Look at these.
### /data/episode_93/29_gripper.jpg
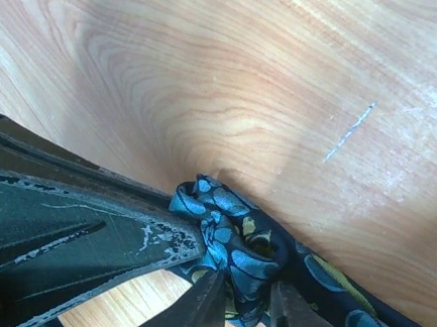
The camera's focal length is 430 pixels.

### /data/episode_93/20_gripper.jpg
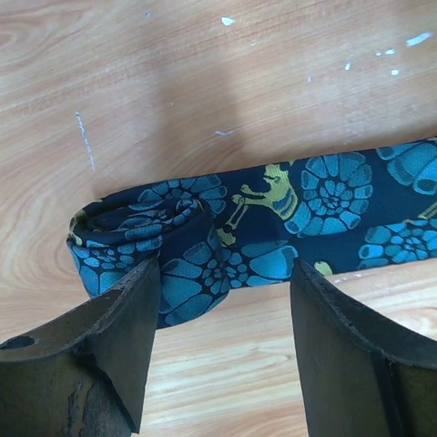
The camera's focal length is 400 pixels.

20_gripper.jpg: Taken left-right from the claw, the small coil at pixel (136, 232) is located 3.1 cm to the left.
